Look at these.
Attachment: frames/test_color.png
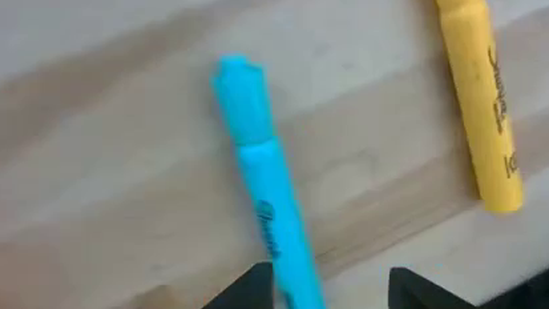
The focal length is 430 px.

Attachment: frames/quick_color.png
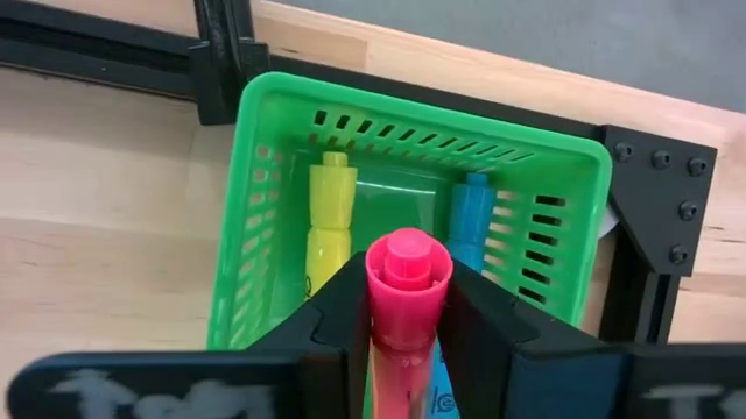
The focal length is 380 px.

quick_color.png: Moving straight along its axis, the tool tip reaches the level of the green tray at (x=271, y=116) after 2.2cm.
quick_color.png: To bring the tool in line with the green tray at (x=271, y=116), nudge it left.
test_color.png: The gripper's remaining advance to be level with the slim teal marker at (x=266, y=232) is 5.4cm.
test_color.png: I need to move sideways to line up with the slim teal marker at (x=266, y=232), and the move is 2.2cm to the left.
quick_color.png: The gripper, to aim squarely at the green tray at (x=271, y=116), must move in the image up.
